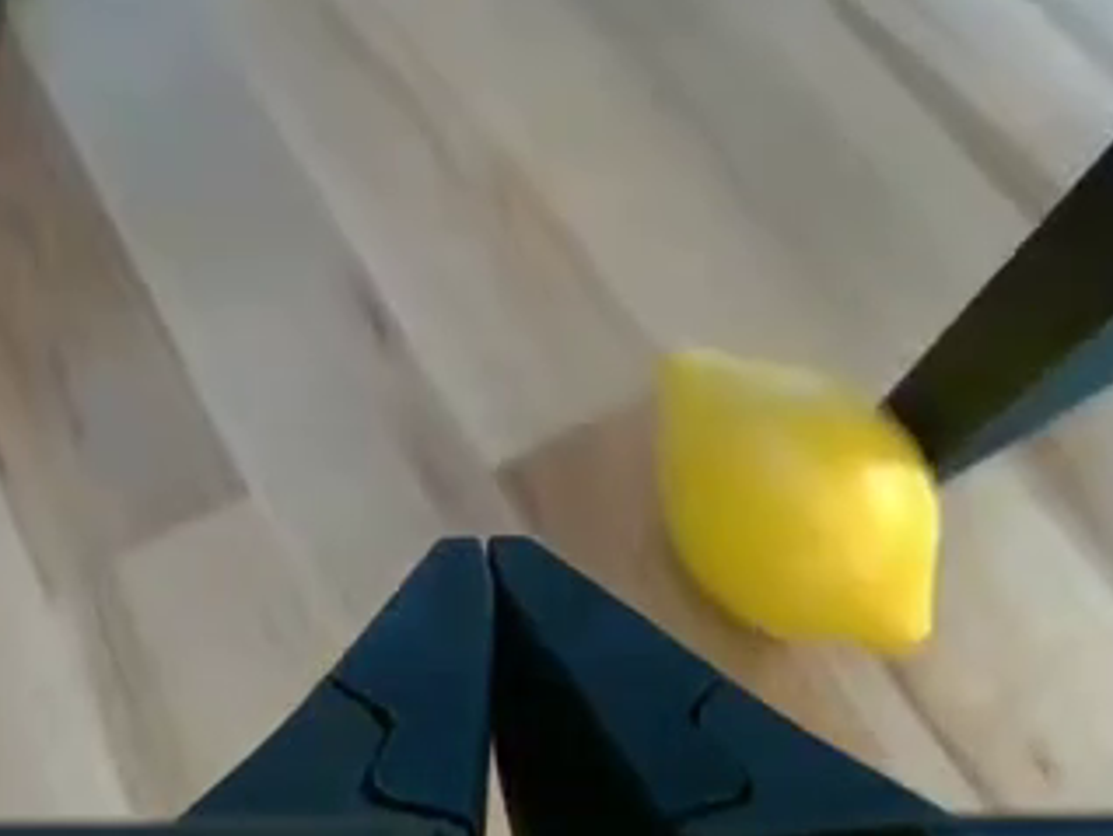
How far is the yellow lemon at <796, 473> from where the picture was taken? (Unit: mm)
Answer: 183 millimeters
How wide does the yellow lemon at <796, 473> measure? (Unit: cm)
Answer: 4.4 centimeters
